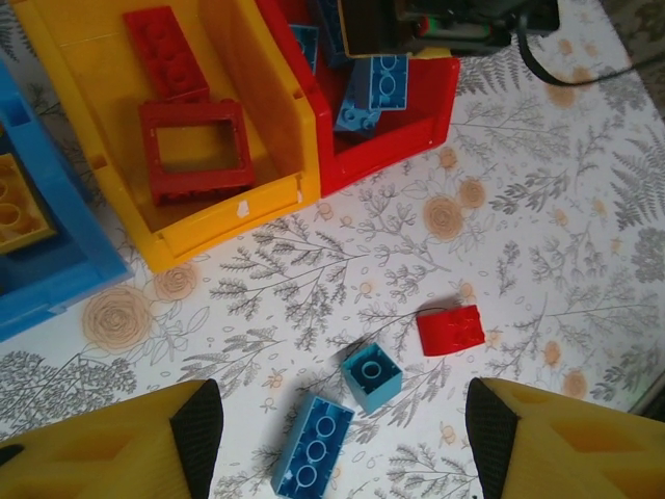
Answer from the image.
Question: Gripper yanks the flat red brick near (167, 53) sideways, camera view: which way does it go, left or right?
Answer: Right

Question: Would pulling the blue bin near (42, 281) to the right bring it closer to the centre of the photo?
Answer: Yes

